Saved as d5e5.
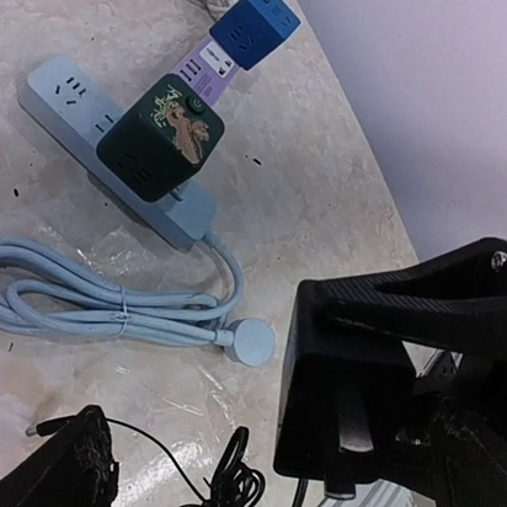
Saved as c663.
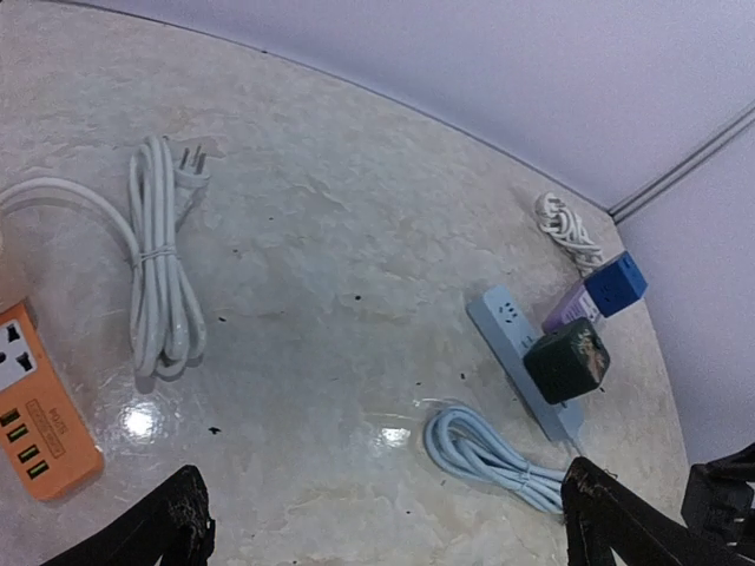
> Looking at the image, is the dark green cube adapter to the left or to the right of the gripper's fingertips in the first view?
left
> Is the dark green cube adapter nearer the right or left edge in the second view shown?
right
